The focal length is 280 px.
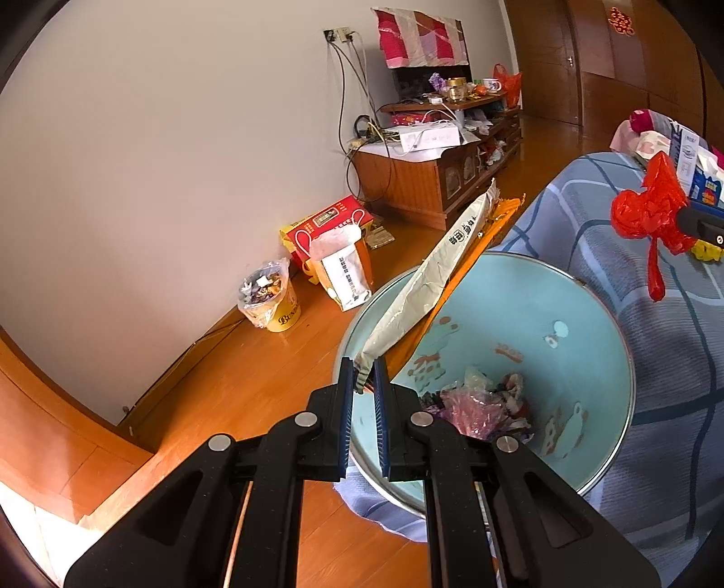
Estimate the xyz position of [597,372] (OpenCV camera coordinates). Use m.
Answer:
(0.196, 0.062, 0.165)

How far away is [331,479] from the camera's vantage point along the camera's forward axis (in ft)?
0.206

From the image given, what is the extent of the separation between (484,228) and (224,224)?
1092 mm

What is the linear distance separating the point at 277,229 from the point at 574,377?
1208 millimetres

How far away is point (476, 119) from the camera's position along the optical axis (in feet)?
4.211

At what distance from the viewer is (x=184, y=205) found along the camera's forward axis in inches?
33.44

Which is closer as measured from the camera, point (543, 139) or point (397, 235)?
point (397, 235)

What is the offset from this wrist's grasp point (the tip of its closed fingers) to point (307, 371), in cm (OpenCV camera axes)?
(-18.9, 21.9, 79.4)

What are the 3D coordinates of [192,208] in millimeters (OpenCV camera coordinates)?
(-647, -338, 876)

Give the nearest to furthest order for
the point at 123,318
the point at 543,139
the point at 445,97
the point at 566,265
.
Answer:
the point at 566,265 → the point at 123,318 → the point at 445,97 → the point at 543,139

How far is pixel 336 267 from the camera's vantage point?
0.946 m

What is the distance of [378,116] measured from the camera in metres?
1.286

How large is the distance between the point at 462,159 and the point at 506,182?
56.6 centimetres

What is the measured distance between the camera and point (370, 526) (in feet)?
1.775

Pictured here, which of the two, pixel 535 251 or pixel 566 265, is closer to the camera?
pixel 566 265

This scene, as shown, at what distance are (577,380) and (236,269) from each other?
3.928 ft

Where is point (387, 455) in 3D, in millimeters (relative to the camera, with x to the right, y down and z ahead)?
(6, 42, 66)

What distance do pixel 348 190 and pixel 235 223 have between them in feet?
2.026

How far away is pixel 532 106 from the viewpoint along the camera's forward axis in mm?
2661

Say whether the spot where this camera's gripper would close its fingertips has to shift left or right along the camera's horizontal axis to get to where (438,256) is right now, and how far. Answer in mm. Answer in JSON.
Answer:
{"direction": "right", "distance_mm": 40}

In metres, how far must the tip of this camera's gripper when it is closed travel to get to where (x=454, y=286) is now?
0.063

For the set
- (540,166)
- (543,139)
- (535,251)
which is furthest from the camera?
(543,139)

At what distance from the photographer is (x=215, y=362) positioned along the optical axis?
104.1cm

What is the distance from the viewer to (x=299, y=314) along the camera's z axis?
110.4cm

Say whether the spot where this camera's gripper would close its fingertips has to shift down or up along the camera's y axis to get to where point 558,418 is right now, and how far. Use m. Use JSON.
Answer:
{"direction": "down", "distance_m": 0.091}

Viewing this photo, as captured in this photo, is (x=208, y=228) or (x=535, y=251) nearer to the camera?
(x=535, y=251)
